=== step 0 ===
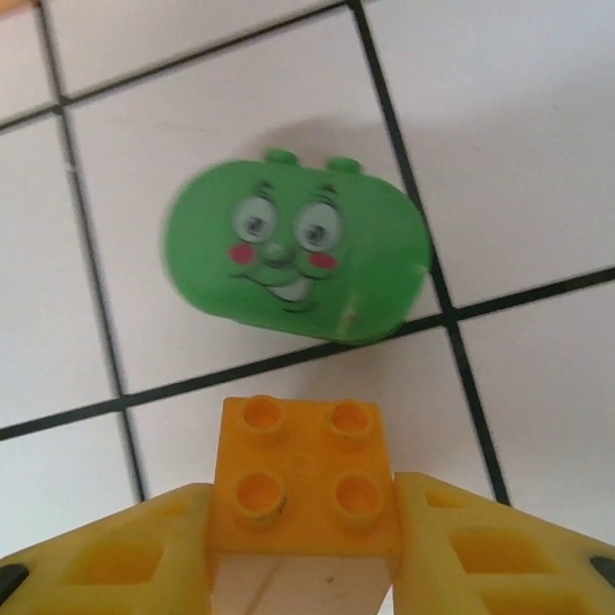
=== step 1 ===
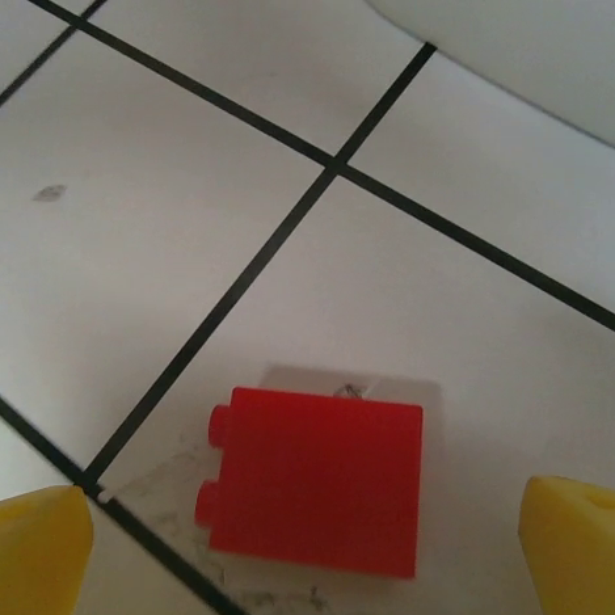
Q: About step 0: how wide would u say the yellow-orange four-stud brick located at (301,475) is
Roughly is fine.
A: 30 mm
